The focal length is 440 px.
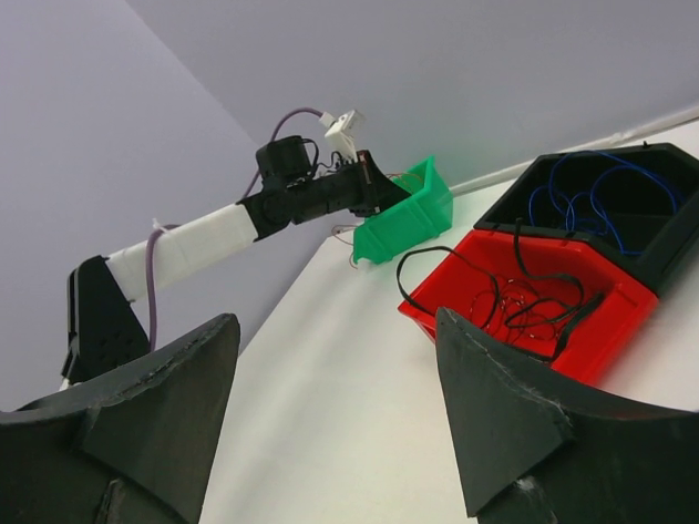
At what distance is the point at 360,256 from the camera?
73.7cm

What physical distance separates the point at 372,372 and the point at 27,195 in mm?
605

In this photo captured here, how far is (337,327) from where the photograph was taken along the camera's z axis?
2.194 ft

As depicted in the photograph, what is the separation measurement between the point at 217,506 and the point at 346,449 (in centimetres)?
19.9

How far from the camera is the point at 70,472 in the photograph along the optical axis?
0.061 meters

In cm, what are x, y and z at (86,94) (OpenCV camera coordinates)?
(-45.6, -29.1, 75.6)

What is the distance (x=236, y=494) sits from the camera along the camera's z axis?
0.519 m

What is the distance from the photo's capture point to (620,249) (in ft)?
1.347

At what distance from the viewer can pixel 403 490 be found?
0.374 metres

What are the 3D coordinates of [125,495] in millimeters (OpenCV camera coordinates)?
(-39, 41, 75)

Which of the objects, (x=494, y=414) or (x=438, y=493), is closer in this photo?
(x=494, y=414)

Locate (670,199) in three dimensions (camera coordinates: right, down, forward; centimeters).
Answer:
(28.7, -5.5, 38.5)

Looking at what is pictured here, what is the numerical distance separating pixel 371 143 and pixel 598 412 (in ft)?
2.553

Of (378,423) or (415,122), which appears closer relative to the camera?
(378,423)

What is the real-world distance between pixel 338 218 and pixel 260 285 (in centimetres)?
24.0

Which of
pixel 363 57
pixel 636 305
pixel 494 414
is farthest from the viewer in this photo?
pixel 363 57

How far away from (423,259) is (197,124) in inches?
21.46

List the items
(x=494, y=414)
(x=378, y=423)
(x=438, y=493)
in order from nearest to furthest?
(x=494, y=414) < (x=438, y=493) < (x=378, y=423)

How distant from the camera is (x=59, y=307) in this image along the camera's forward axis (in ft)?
2.251

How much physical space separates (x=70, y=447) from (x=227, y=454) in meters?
0.604

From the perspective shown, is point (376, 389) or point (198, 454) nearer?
point (198, 454)

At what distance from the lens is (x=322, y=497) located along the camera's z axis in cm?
42.8

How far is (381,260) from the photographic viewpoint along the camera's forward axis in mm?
735
